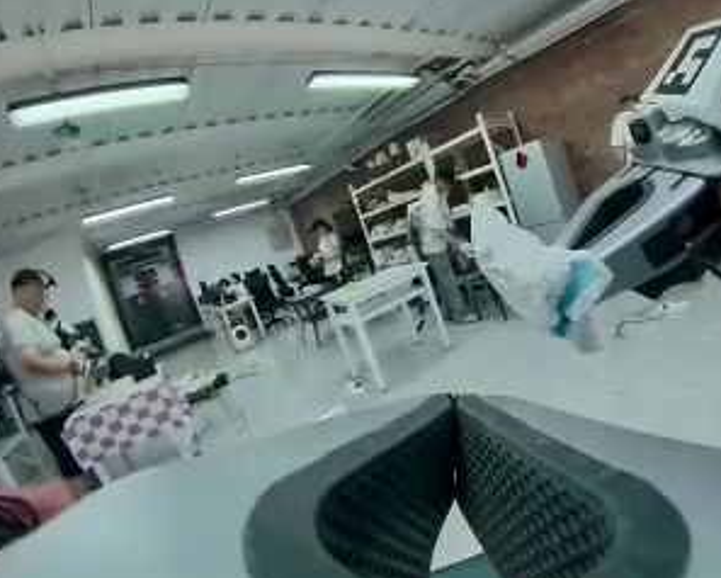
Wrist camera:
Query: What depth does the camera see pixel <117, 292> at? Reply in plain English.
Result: Pixel <117, 292> is at a depth of 630.3 centimetres.
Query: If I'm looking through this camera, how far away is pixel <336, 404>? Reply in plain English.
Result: In this image, the depth of pixel <336, 404> is roughly 319.6 centimetres.
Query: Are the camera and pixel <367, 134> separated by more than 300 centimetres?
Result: Yes.
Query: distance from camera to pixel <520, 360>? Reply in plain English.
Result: Pixel <520, 360> appears at a camera distance of 259.8 centimetres.
